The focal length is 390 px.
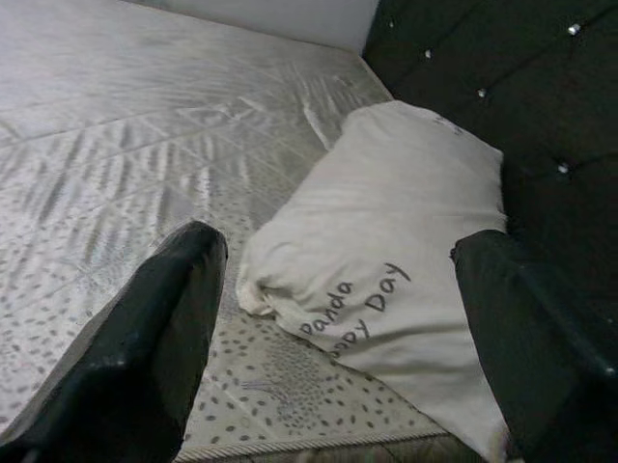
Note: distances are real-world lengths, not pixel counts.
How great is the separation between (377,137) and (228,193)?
0.270 metres

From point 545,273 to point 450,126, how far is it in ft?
2.516

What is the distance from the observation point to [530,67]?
0.790 metres

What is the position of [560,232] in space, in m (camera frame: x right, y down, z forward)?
(0.454, 0.010, 0.714)

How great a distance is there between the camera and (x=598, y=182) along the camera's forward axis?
2.156ft

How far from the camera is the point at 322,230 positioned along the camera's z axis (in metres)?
0.490

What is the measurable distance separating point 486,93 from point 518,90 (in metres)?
0.089

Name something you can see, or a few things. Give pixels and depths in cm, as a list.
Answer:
- pillow (386, 281): 45.1 cm

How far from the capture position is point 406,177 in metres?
0.563

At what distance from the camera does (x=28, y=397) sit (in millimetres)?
365

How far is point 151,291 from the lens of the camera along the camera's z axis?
2.64 inches

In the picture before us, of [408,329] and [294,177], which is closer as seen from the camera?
[408,329]

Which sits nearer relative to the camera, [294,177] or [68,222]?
[68,222]

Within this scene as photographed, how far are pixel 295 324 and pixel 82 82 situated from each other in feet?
2.323

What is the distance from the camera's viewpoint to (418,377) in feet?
1.490

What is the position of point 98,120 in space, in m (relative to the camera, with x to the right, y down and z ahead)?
(-0.396, -0.201, 0.725)

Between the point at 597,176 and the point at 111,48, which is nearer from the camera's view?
the point at 597,176

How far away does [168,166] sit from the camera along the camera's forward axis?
681mm
